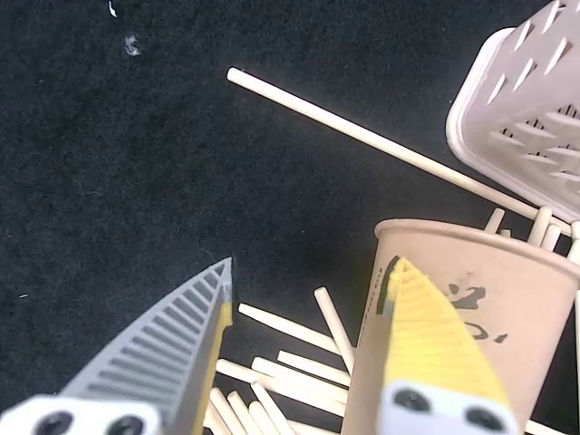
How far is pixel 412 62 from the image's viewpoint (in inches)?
7.53

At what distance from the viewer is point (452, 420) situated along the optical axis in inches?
2.87

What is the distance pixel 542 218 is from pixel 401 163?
0.228 ft

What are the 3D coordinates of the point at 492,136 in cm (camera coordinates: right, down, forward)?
(8.6, -3.1, 16.7)

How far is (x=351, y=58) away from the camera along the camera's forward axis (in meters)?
0.19

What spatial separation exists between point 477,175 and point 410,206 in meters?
0.04

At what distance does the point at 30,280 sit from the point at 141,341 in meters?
0.10

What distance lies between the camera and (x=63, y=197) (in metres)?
0.17

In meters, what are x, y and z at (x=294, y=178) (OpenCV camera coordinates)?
(0.007, -0.015, 0.185)

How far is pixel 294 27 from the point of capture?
18.6cm

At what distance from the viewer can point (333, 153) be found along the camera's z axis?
0.614 ft

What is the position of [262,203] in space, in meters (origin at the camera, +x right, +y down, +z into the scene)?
(-0.008, -0.004, 0.183)

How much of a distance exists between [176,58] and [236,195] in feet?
0.21

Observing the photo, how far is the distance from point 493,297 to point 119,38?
17.4 cm

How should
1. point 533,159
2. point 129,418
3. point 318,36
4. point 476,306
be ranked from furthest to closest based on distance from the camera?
1. point 318,36
2. point 533,159
3. point 476,306
4. point 129,418

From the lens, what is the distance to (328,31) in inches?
7.38

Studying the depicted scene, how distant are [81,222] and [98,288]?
28 mm

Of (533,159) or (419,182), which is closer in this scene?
(533,159)

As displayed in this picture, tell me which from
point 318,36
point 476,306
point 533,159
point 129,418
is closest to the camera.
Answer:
point 129,418

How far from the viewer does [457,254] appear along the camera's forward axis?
13.2cm

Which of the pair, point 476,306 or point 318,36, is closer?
point 476,306

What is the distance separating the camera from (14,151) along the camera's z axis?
169 mm

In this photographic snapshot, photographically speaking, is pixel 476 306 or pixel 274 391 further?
pixel 274 391
